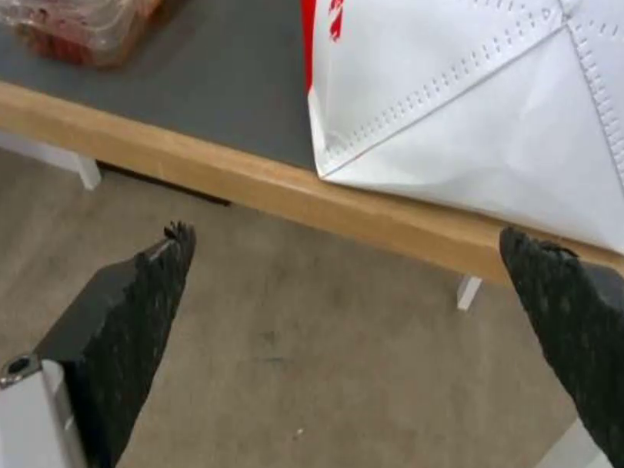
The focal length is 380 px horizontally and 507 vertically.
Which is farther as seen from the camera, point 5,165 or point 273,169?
point 5,165

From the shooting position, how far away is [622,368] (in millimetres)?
78

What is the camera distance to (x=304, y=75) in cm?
32.2

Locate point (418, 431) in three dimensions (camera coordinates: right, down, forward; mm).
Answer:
(296, 413, 1035)

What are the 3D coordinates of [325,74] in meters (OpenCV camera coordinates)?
(0.008, -0.069, 0.218)

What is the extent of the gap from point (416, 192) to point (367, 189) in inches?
1.25

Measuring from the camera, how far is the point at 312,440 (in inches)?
39.78

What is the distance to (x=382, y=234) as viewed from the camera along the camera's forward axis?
0.791 ft

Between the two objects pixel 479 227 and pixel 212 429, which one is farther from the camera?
pixel 212 429

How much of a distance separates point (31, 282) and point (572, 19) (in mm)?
1465

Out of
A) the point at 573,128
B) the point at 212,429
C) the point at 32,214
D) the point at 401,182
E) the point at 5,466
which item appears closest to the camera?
the point at 5,466

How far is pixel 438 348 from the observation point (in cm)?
116.0

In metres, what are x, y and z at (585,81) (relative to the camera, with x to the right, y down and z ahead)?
(0.126, -0.053, 0.170)

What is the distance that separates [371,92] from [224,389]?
38.54 inches

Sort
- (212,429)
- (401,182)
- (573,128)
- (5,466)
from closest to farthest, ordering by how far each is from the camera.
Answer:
(5,466) → (573,128) → (401,182) → (212,429)

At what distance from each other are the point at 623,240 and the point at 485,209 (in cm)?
7.5

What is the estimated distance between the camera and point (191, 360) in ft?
3.568

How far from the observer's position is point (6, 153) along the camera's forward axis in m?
1.463

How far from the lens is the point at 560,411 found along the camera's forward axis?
1100mm

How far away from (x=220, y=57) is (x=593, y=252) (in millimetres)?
295

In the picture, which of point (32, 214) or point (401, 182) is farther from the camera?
point (32, 214)

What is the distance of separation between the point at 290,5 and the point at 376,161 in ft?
0.729

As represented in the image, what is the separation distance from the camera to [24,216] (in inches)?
52.30
